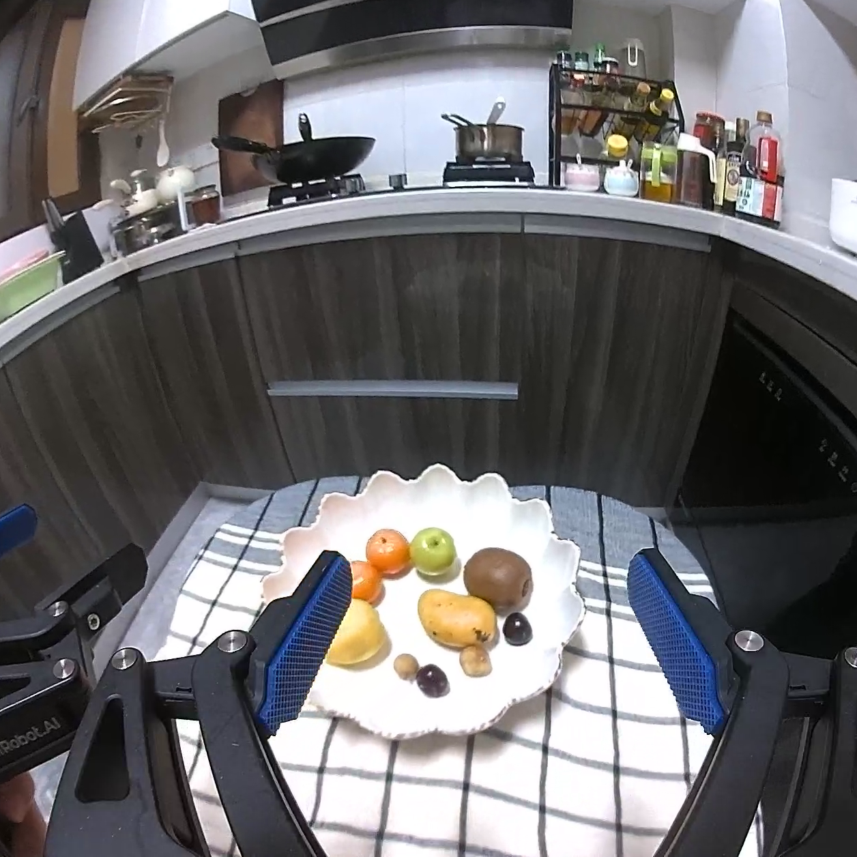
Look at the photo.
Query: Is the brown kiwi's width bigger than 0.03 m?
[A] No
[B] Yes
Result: [B]
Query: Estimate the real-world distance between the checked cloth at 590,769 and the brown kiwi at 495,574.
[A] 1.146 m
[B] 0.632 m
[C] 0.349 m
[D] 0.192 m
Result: [D]
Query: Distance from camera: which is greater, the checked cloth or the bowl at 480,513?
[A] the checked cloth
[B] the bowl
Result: [B]
